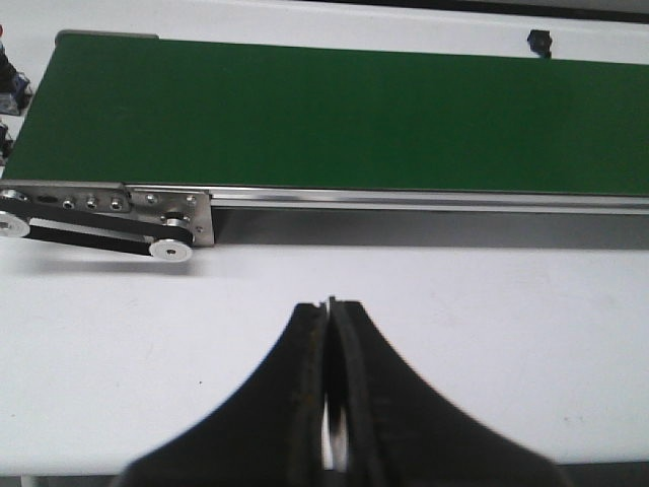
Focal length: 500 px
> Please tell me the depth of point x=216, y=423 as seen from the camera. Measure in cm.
That's 6.9 cm.
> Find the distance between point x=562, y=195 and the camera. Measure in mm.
Estimated at 350 mm.
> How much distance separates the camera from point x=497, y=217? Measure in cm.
That's 42.2 cm.
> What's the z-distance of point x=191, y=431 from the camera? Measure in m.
Estimated at 0.067 m.
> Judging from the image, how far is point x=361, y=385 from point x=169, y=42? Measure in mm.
My estimate is 384 mm.
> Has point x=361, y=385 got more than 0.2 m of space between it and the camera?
no
